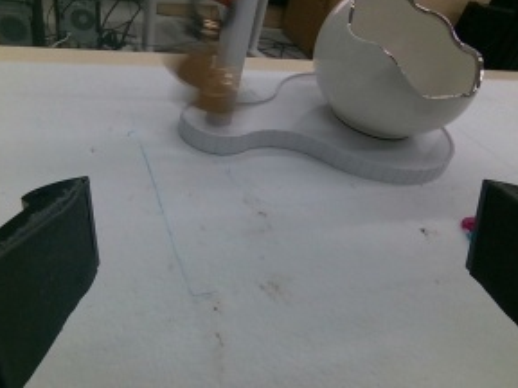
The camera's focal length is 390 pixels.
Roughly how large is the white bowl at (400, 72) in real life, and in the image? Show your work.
Actual size ≈ 12.5 cm
Opposite edges: (333, 9), (446, 122)
Size in the image = √((446 - 333)² + (122 - 9)²) = 160 px
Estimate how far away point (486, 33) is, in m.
2.584
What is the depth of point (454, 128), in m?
0.416
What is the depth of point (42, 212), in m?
0.068
